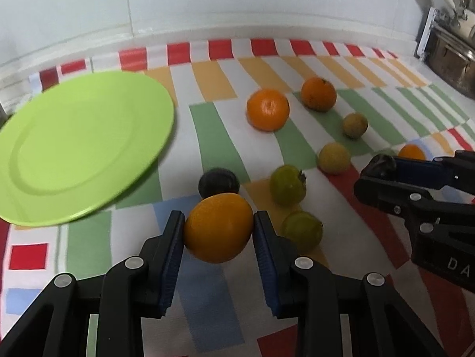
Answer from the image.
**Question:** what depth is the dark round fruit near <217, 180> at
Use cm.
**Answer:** Close to 16.2 centimetres.

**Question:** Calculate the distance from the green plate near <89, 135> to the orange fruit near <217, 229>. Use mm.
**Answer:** Straight line: 180 millimetres.

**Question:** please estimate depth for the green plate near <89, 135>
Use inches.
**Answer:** Looks like 8.6 inches.

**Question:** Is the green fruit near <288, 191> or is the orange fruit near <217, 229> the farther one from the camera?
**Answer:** That's the green fruit.

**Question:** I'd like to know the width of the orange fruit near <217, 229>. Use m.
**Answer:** 0.036 metres or so.

